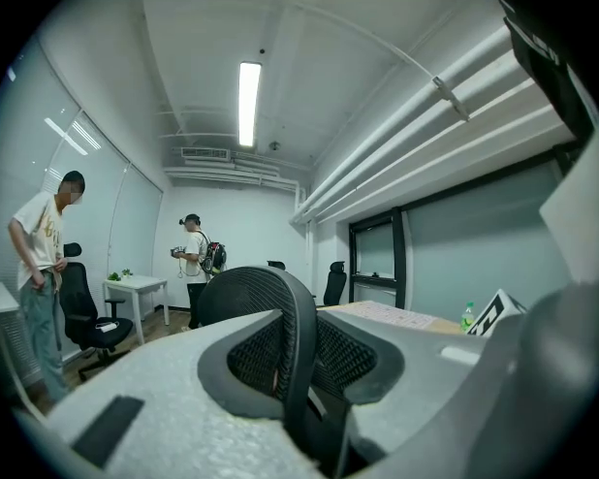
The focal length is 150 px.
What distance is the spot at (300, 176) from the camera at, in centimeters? Roughly 325.9 cm.
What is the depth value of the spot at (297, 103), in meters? Around 1.705 m.
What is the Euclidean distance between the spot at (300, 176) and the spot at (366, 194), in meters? approx 1.934 m
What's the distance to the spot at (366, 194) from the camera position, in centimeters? Approximately 175.1 cm.
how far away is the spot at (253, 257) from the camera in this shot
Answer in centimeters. 294.1 cm, roughly.
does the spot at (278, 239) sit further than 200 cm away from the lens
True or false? True.
